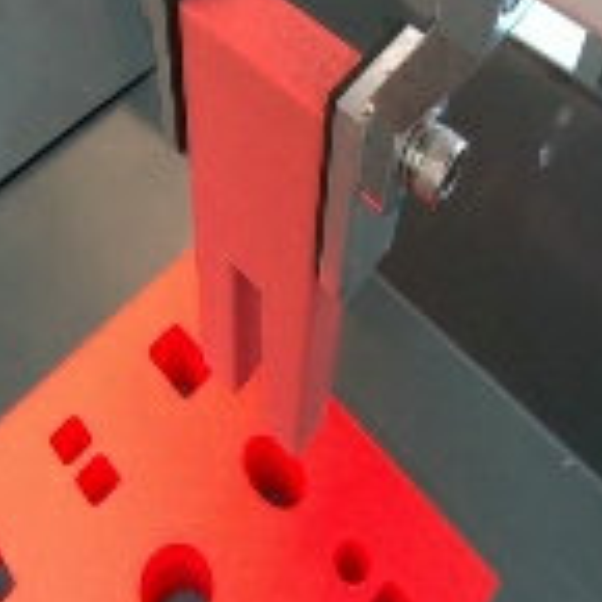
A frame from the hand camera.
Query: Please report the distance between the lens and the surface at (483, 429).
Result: Approximately 42.1 cm.
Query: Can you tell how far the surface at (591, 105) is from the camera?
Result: It's 34.5 cm away.
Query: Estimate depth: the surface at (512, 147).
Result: Maybe 37.8 cm.
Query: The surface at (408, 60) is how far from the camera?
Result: The camera is 11.0 cm from the surface at (408, 60).
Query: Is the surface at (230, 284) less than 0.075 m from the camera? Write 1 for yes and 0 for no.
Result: 0
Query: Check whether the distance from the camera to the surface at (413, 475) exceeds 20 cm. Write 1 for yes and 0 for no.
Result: 1
